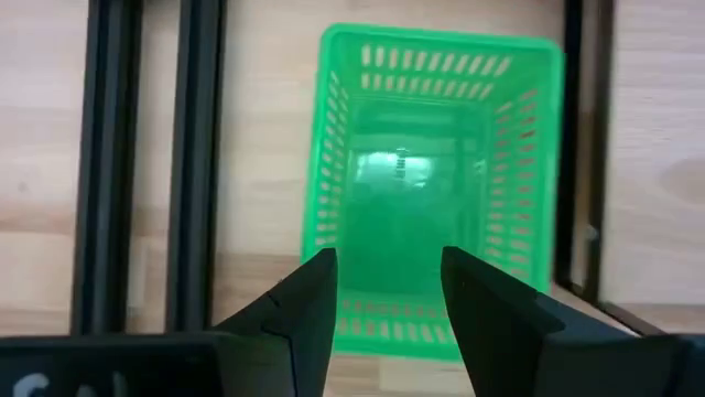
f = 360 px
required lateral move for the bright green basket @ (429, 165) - right
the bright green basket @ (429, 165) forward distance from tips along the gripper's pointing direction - 0.12 m
